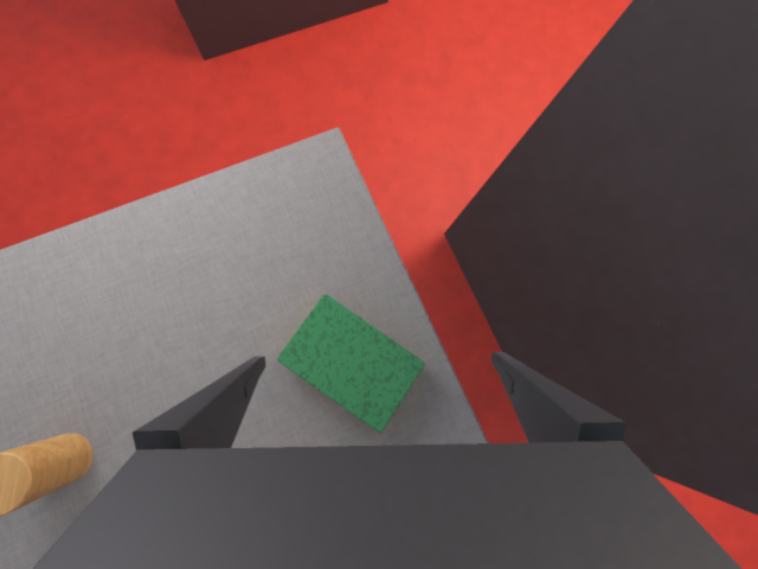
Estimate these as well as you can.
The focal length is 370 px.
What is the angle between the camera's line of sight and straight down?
11°

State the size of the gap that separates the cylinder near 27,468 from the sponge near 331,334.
6.4 in

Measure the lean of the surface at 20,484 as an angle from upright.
90°

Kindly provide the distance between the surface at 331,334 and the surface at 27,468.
8.4 in

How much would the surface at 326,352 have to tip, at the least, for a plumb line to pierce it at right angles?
0°

